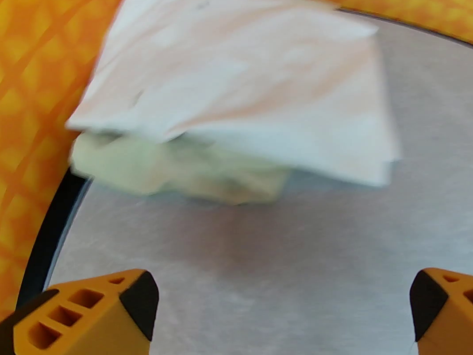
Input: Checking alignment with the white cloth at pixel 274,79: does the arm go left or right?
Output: Right
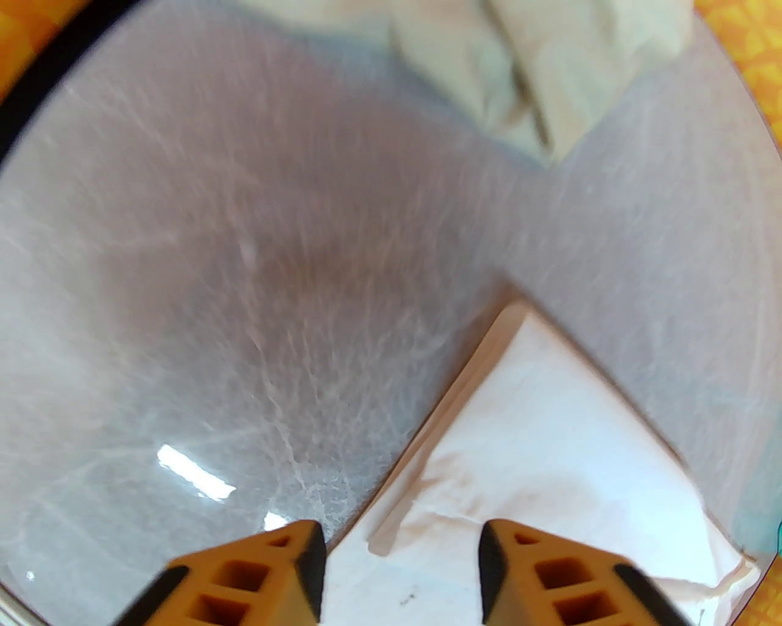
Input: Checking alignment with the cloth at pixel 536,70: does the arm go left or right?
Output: Right
